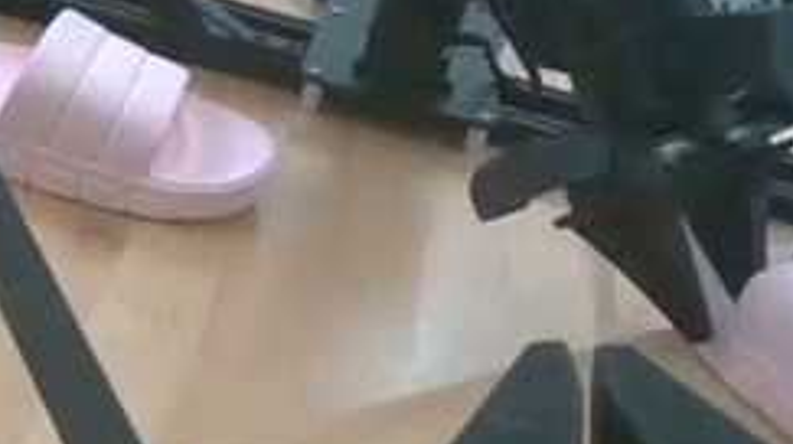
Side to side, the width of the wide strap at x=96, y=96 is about 7.1 cm.
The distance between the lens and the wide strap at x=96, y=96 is 48.4 cm.
